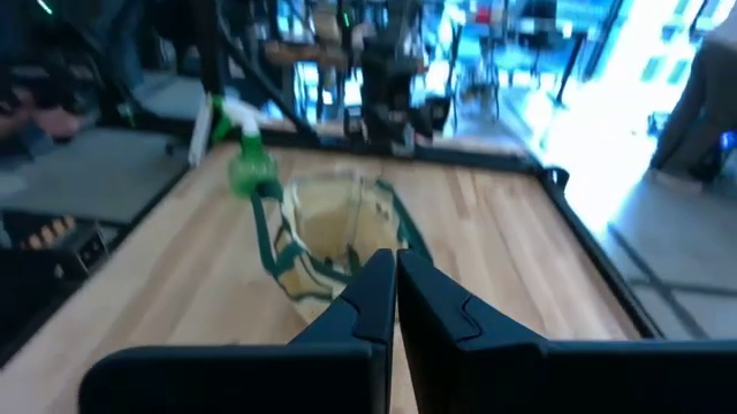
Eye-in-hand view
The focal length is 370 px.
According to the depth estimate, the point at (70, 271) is 45.8 cm from the camera.
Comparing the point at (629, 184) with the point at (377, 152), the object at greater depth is the point at (629, 184).
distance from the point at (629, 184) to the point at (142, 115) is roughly 313.2 cm
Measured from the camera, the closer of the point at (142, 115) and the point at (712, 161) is the point at (142, 115).
